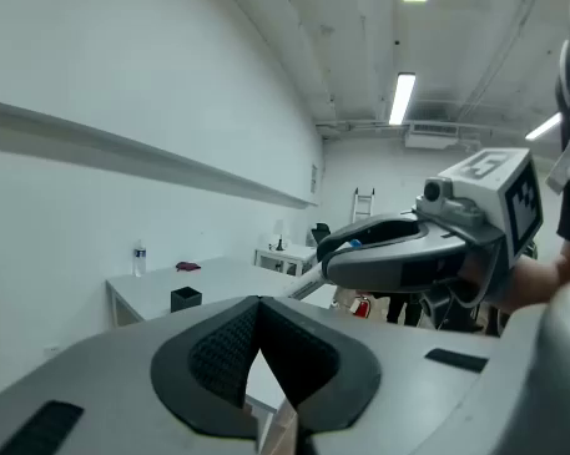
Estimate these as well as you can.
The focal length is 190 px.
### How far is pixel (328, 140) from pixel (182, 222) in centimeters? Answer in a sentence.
It comes to 351.8 centimeters.

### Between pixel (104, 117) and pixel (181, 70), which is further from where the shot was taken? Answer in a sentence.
My answer is pixel (181, 70).

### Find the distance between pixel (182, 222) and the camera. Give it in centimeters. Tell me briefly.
107.9 centimeters from the camera.

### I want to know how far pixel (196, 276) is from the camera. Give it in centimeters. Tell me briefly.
About 102.0 centimeters from the camera.

